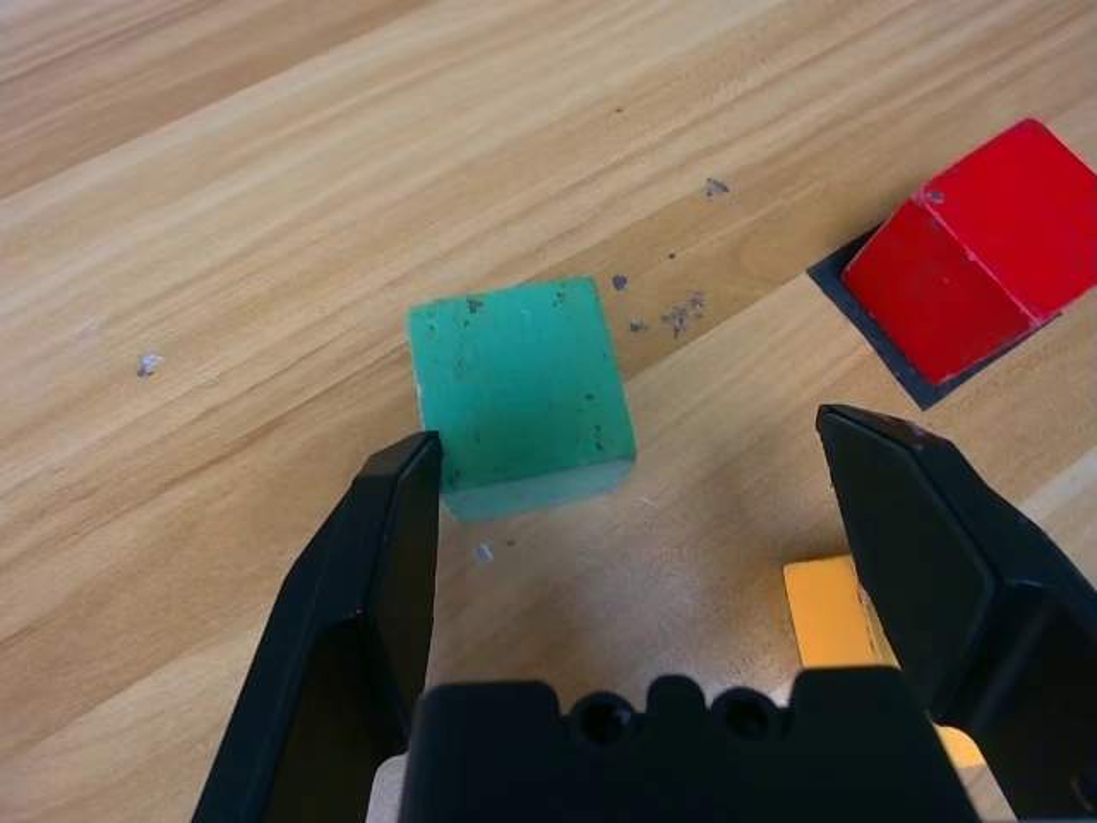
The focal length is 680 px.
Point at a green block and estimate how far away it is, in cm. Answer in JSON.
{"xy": [521, 393], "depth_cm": 13.4}
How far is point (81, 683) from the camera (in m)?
0.149
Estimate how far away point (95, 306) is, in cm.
17.6
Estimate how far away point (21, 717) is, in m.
0.146
